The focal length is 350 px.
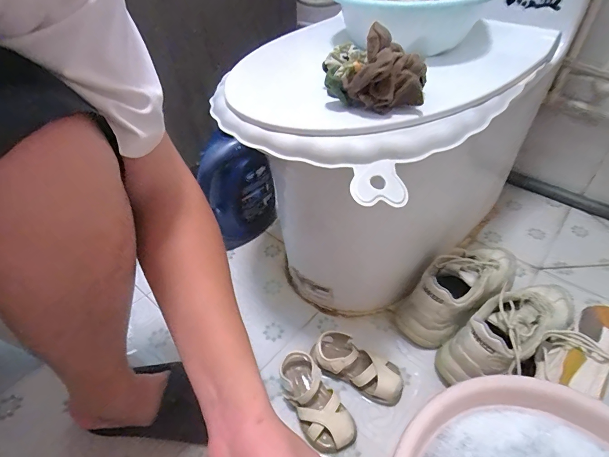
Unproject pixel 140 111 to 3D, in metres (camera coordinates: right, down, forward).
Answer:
(-0.124, -0.088, 0.269)

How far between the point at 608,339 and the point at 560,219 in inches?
17.84

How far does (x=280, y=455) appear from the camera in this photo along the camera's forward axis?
28.1cm

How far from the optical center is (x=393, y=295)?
721 mm

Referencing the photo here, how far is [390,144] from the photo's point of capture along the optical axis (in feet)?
1.221

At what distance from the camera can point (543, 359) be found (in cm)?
53.8

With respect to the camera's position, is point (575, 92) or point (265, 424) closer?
point (265, 424)

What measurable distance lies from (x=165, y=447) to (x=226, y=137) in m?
0.555

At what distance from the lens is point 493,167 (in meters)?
1.087

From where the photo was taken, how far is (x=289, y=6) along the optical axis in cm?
88.5

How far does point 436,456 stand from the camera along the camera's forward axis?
0.421m

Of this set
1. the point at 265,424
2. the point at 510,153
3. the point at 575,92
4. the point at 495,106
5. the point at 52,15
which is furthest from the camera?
the point at 510,153

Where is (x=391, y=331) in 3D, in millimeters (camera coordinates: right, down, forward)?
(164, 194, 669)

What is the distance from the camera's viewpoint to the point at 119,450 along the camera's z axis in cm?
52.4

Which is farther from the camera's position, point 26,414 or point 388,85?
point 26,414

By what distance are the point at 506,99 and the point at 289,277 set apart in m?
0.505

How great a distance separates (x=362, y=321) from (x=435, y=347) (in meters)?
0.137

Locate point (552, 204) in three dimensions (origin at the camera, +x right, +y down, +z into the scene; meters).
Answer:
(0.662, -0.063, 0.944)

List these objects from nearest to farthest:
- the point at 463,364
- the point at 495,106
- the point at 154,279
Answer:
the point at 154,279, the point at 495,106, the point at 463,364

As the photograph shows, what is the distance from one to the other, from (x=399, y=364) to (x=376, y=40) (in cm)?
50.9

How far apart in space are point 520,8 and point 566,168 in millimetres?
536

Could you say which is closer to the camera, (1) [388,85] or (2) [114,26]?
(2) [114,26]

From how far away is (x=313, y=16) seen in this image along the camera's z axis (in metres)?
0.966
